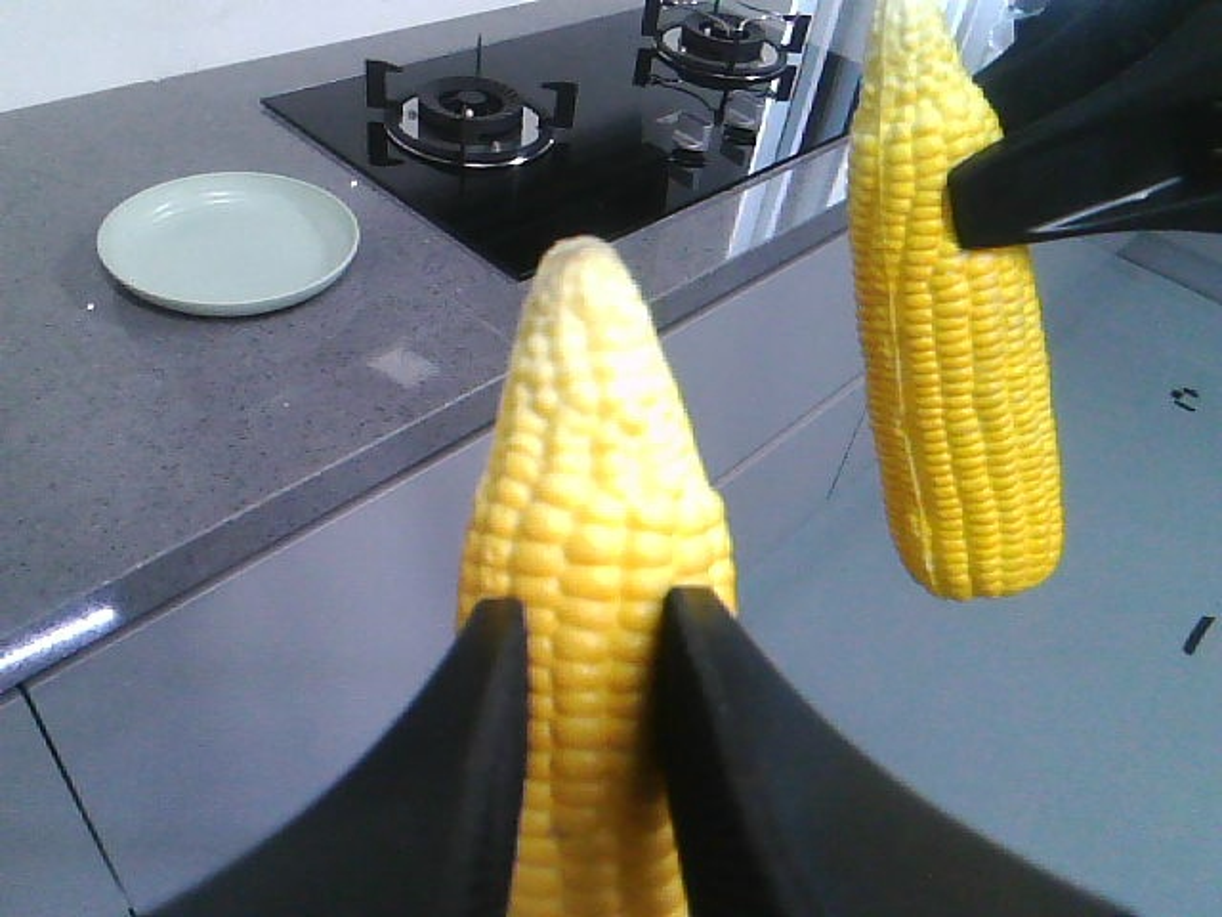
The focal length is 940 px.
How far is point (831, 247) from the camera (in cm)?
101.1
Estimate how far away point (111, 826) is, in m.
0.68
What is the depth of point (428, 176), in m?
0.90
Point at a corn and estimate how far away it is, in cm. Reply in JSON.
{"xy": [600, 514], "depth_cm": 11.2}
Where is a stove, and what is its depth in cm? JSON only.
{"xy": [587, 167], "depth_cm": 94.3}
